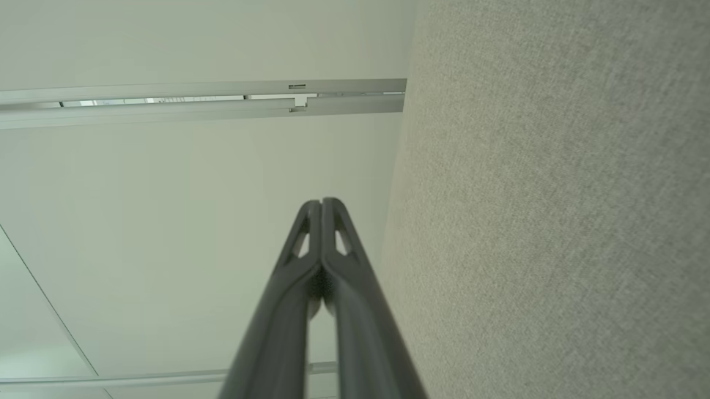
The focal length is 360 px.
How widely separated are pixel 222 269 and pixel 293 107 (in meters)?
0.494

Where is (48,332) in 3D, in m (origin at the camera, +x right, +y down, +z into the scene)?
(-0.919, 0.407, 0.991)

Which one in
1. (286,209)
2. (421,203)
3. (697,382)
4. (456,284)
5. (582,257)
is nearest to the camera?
(697,382)

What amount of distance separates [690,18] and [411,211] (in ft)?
0.961

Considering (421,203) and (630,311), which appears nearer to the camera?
(630,311)

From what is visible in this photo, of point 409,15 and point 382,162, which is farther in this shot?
point 382,162

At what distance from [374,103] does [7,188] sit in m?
0.861

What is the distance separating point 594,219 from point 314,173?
688 mm

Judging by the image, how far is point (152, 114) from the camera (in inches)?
27.00

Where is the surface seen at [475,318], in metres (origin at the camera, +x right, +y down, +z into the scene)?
(0.085, 0.084, 0.276)

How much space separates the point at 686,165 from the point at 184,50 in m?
0.734

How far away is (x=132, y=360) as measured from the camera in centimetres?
110.2

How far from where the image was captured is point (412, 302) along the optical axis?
0.417 m

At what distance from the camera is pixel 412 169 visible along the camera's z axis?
39.6cm

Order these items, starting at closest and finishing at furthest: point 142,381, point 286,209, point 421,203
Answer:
point 421,203, point 286,209, point 142,381

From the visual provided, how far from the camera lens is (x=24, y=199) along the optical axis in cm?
75.3

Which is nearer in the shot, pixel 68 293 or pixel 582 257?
pixel 582 257

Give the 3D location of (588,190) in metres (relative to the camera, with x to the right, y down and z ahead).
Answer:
(0.102, -0.004, 0.172)

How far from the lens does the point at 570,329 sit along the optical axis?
189 millimetres

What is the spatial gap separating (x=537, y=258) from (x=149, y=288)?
102.2 centimetres

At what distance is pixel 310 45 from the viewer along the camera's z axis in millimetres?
689

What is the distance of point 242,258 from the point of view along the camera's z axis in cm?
93.7

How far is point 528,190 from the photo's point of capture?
21.0 centimetres
